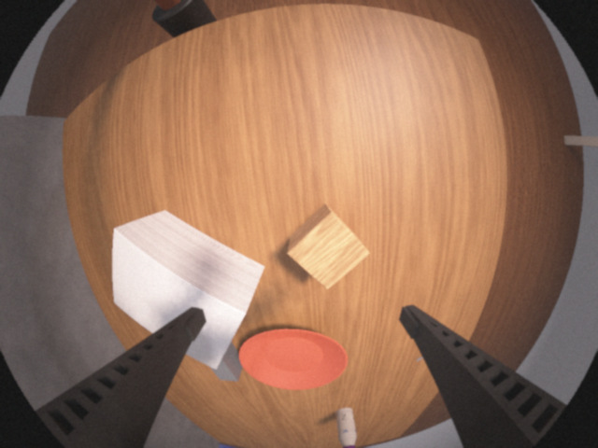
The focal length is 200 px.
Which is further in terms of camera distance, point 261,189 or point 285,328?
point 285,328

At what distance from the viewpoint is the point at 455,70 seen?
17.5 cm

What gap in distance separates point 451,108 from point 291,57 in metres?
0.23

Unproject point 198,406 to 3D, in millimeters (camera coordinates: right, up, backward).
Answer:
(-321, -583, -395)

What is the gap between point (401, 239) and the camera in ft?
0.79

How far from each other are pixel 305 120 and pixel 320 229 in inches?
4.99

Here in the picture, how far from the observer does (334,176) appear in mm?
225

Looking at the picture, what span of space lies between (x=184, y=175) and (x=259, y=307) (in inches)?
8.28

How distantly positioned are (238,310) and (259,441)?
35.20 inches

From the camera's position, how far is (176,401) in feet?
1.33

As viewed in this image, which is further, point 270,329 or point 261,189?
point 270,329

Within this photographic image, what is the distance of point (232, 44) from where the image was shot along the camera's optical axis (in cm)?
18.2

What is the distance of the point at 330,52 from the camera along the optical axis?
0.607 ft

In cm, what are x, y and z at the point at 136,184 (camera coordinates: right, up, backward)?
(-24.5, 6.0, -23.1)

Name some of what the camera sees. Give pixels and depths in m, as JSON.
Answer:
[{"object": "cube", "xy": [326, 247], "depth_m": 0.186}, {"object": "block", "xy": [229, 365], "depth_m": 0.258}, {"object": "box", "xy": [181, 279], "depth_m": 0.154}, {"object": "bottle", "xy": [346, 427], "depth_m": 0.297}, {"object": "plate", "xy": [292, 358], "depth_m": 0.295}]

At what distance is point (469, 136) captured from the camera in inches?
7.92

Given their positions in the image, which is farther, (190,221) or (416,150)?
(190,221)

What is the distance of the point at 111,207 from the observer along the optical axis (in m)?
0.24
